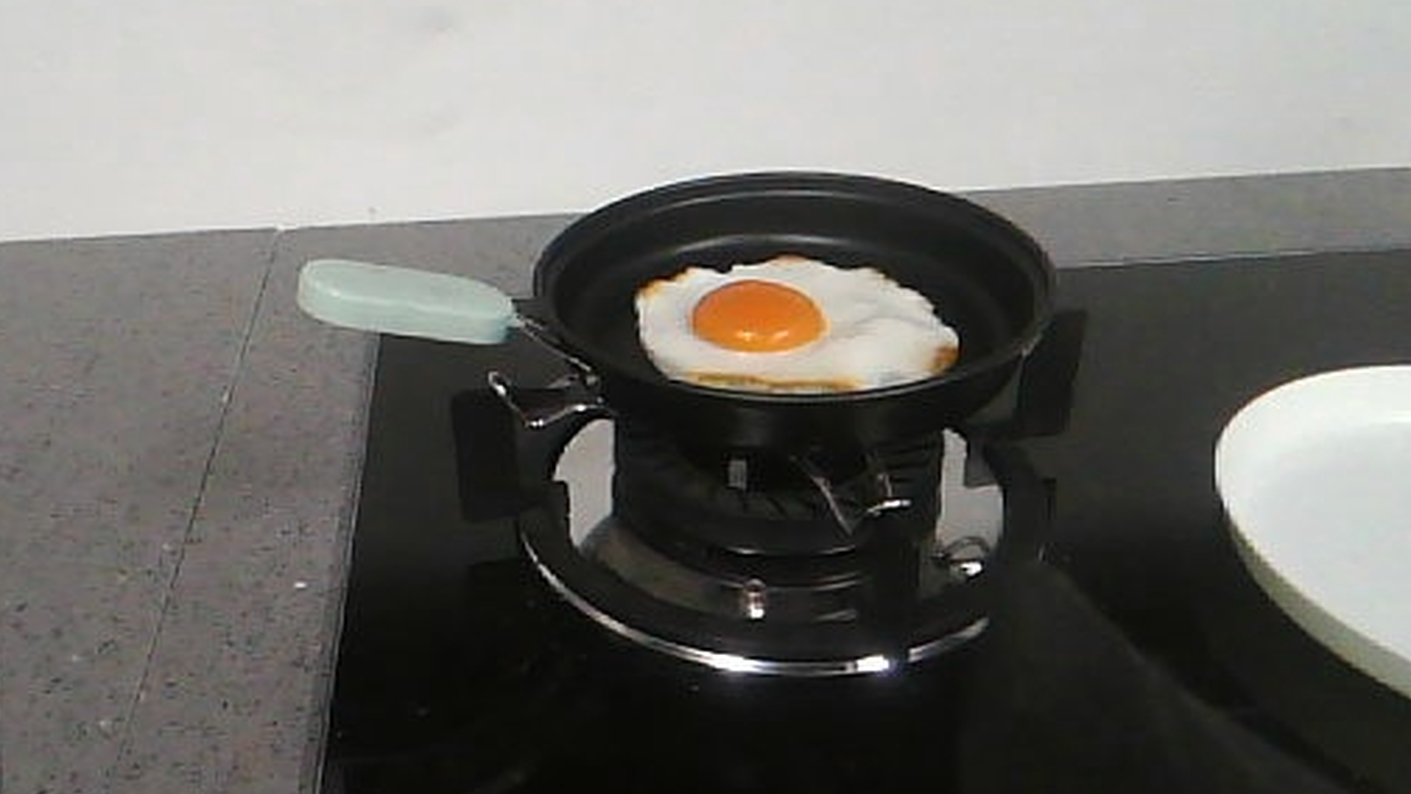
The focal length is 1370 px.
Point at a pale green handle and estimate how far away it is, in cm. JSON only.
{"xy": [361, 297], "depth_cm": 38.6}
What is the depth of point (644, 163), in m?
0.706
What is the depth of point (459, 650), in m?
0.429
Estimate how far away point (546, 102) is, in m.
0.686
